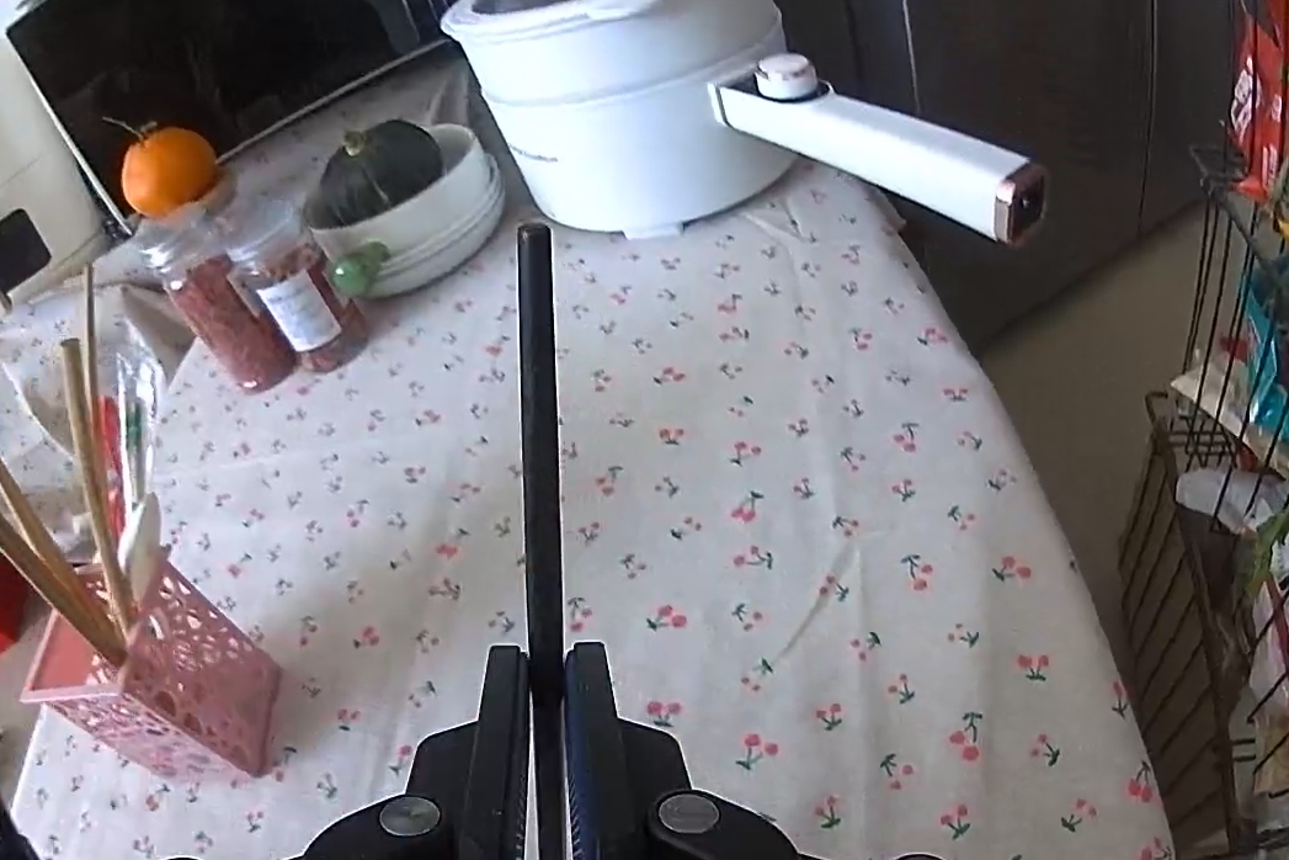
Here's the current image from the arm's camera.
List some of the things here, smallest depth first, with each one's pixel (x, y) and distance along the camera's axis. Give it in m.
1. pink plastic basket: [191, 691], 0.303 m
2. glass jar: [185, 249], 0.458 m
3. glass jar: [270, 249], 0.460 m
4. orange fruit: [165, 170], 0.512 m
5. white bowl: [421, 228], 0.516 m
6. dark green squash: [376, 170], 0.522 m

